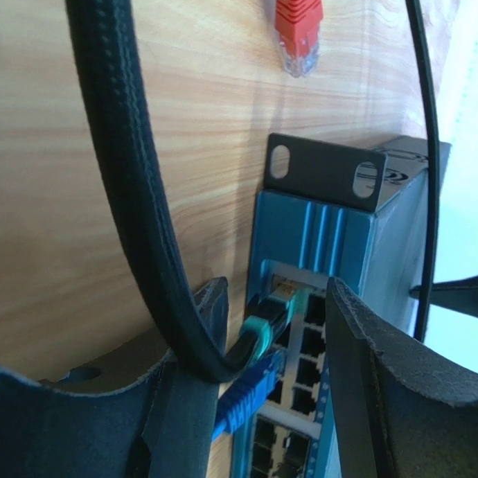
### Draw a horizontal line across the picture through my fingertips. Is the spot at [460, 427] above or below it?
Below.

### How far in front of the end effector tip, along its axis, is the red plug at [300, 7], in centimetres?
Roughly 6.6cm.

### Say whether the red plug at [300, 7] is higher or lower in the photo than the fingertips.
Higher.

